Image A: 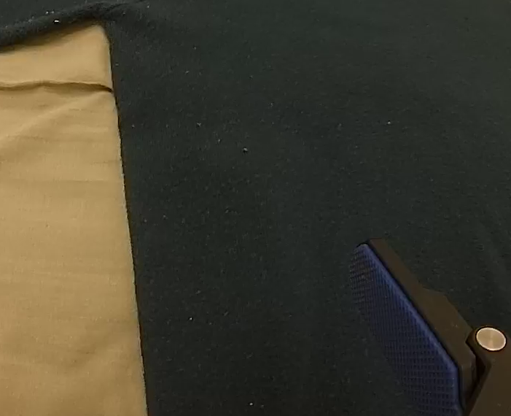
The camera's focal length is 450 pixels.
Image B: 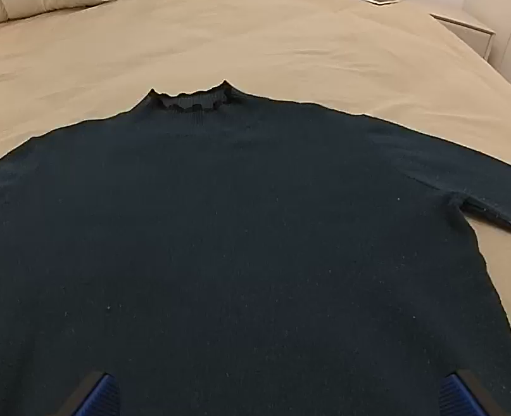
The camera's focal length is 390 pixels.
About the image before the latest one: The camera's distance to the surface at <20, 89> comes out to 28.5 cm.
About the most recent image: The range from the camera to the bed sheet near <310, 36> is 71.6 cm.
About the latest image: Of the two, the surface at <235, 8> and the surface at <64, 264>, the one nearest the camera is the surface at <64, 264>.
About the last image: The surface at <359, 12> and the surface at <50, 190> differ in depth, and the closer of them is the surface at <50, 190>.
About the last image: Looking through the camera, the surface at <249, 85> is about 52.4 cm away.
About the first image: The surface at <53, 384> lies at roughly 21.5 cm from the camera.
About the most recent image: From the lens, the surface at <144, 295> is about 26.1 cm away.
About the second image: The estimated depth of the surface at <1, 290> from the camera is 25.4 cm.
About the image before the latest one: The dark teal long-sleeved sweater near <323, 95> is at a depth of 33.0 cm.
